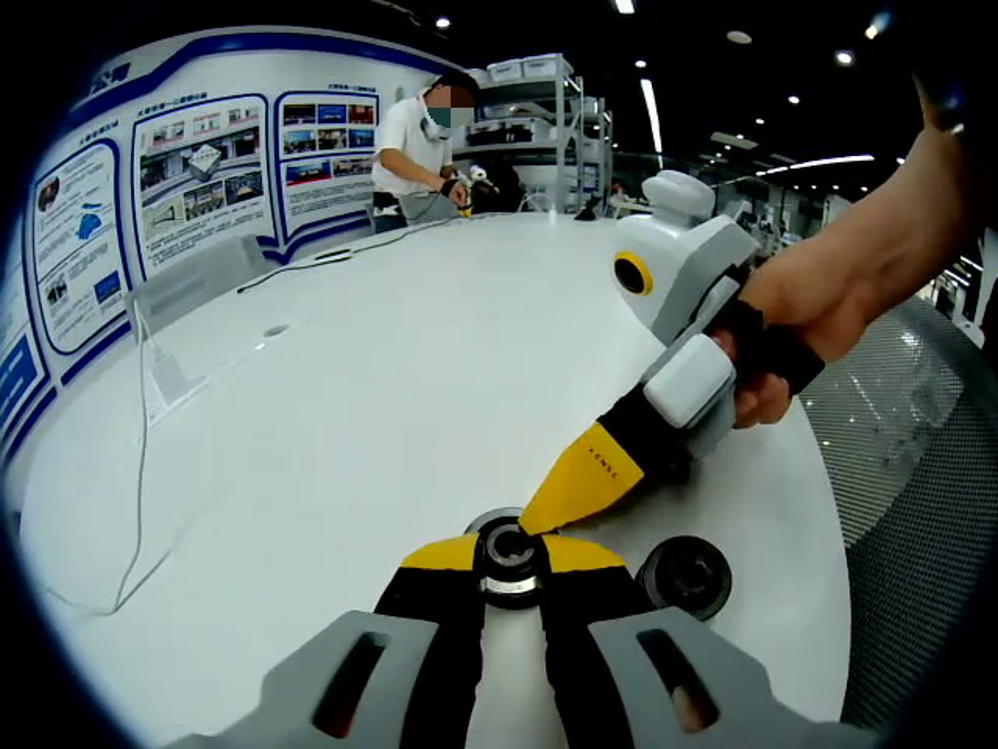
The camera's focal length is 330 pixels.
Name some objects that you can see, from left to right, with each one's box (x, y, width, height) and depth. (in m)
white storage bin: [482, 101, 70, 18]; 2.876 m
white storage bin: [494, 117, 58, 25]; 1.895 m
white storage bin: [513, 165, 66, 25]; 2.222 m
white storage bin: [583, 137, 17, 25]; 2.788 m

